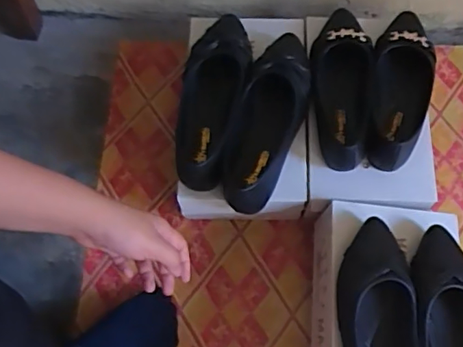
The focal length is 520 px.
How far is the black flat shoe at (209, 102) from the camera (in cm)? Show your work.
Edge pixels: (232, 14), (186, 186)
Real size across the view ≈ 23.1 cm
Apparent size = √((232 − 186)² + (186 − 14)²) = 178 px
Depth = focal length × real size / apparent size = 520 × 23.1 / 178 = 67.5 cm
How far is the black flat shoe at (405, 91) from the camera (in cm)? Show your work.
Edge pixels: (409, 11), (390, 171)
Real size across the view ≈ 21.6 cm
Apparent size = √((409 − 390)² + (171 − 11)²) = 161 px
Depth = focal length × real size / apparent size = 520 × 21.6 / 161 = 69.8 cm
